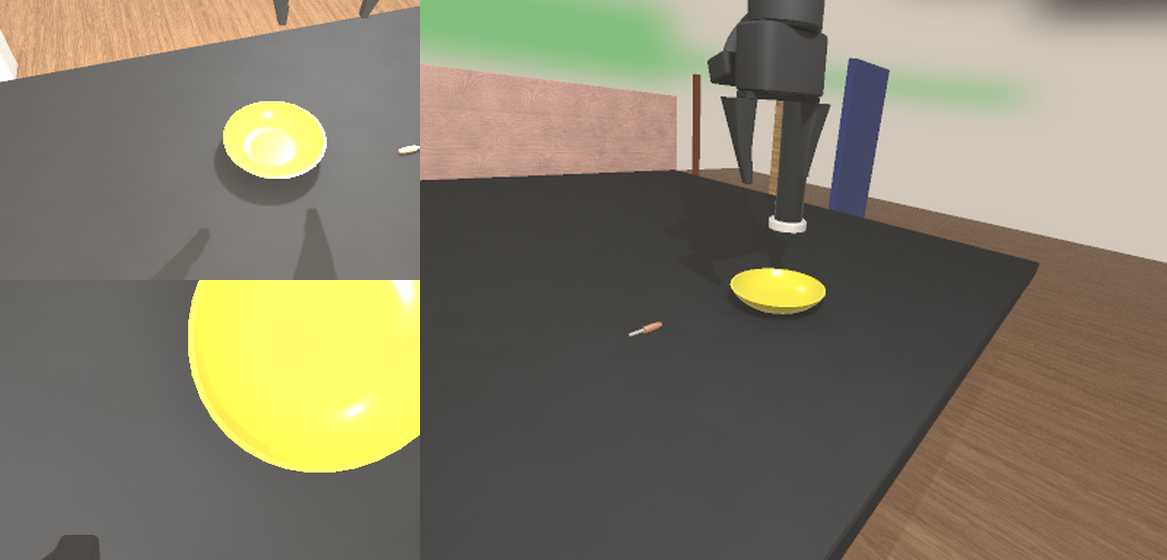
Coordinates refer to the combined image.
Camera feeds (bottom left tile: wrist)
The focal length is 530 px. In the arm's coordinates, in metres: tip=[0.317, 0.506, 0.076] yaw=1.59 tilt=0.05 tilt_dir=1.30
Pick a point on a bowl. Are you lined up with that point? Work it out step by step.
Bowl: at (332, 324)
Where the gripper would land: (223, 391)
Offset right in the picture ≈ 0.056 m
Offset up in the picture ≈ 0.030 m
Picture right, in the arm's axes = (cos(yaw), sin(yaw)) = (cos(1.59), sin(1.59)) = (-0.019, 1.000)
Picture up, in the arm's axes = (-sin(yaw), cos(yaw)) = (-1.000, -0.019)
Move = offset right * picture right + offset up * picture up = 0.056 * (-0.019, 1.000) + 0.030 * (-1.000, -0.019) = (-0.031, 0.055) m
New position = tip + move = (0.317, 0.506) + (-0.031, 0.055) = (0.286, 0.561) m
Distance to move = sqrt((-0.031)^2 + 0.055^2) = 0.063 m
Lined up (within 0.02 m)? 0.063 >= 0.02, so no
